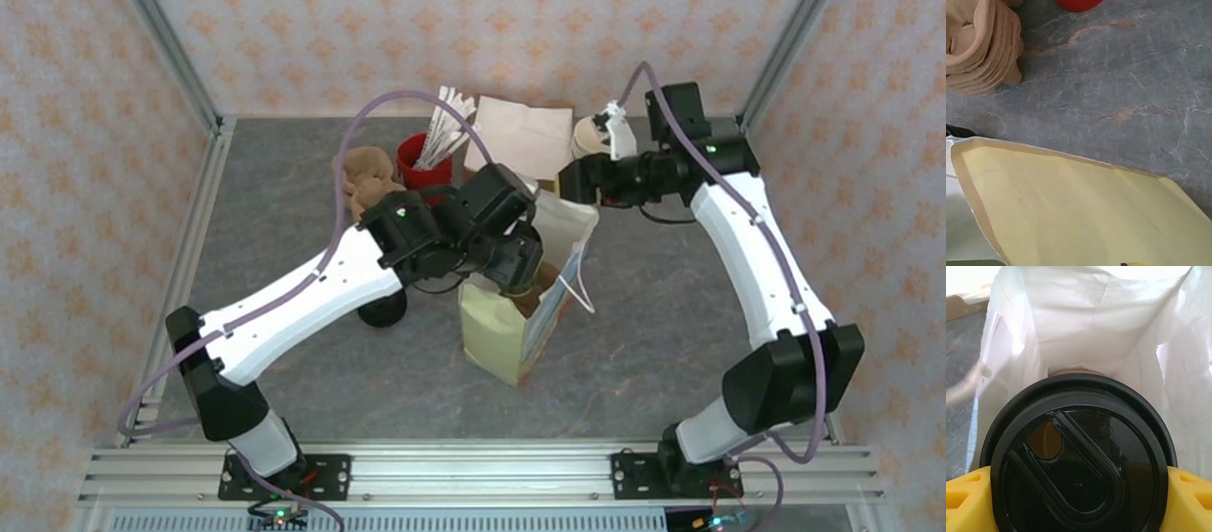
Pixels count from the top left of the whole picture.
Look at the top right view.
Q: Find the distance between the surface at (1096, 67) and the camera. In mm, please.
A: 407
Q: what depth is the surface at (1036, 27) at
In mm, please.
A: 457
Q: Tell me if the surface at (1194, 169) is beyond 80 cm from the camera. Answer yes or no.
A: no
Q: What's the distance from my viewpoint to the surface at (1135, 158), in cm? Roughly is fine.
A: 37
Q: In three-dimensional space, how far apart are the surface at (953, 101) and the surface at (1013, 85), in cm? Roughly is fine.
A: 11
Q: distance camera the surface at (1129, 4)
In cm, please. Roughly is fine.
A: 40
